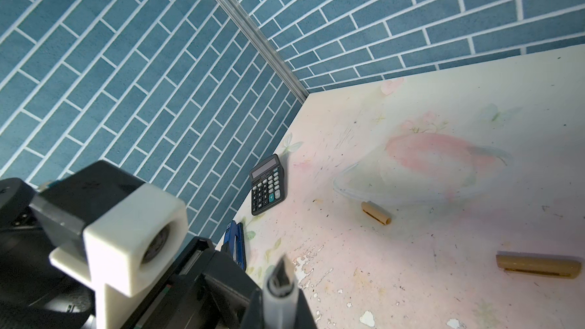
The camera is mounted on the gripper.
<question>left or right of the gripper, the tan tube located at (371, 209)?</question>
<answer>The answer is right.</answer>
<question>Tool tip moves 590 mm along its heading. Still short of the tan tube located at (371, 209) afterwards?</question>
<answer>no</answer>
